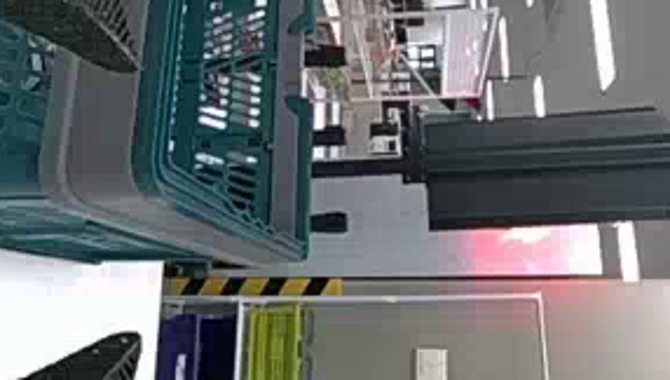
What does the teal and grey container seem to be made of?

It seems to be made of moulded plastic.

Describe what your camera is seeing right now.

The view is turned sideways, with teal and grey plastic crates on the left and parts of dark, textured gripper fingers at the left edge. Yellow-green and dark blue or purple crates sit near a white frame at the bottom, below a strip of black and yellow stripes. The background looks like a large indoor workspace with bright strip lights, a dark upright panel and a red glow on a pale surface.

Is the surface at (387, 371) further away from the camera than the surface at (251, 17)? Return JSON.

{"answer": true}

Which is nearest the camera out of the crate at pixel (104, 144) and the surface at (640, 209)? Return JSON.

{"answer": "crate at pixel (104, 144)"}

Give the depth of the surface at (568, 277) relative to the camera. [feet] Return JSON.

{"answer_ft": 6.7}

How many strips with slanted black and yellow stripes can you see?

One.

